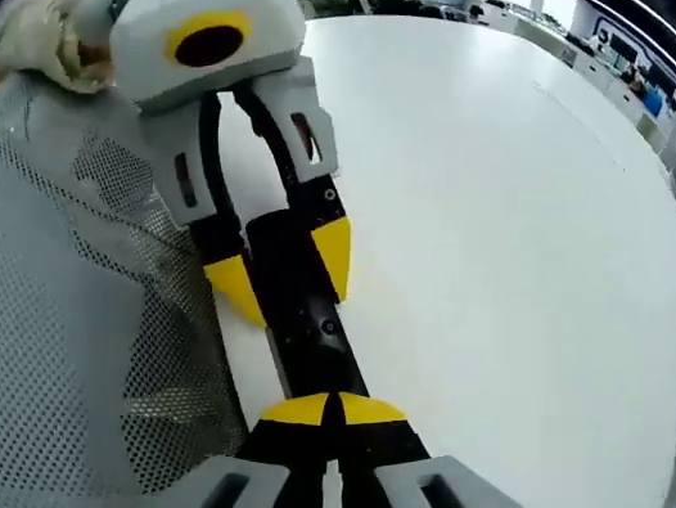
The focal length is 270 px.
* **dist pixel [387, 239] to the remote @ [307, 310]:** 2.9 in
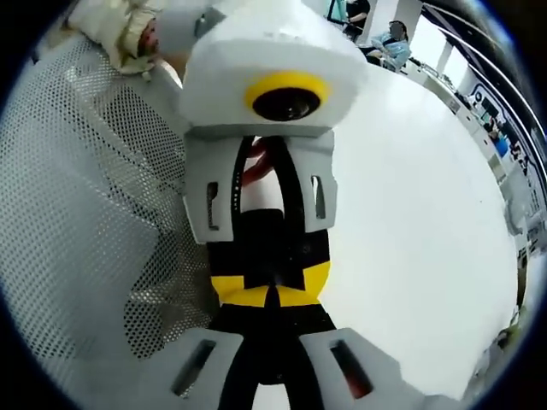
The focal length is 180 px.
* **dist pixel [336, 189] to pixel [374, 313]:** 5.2 in
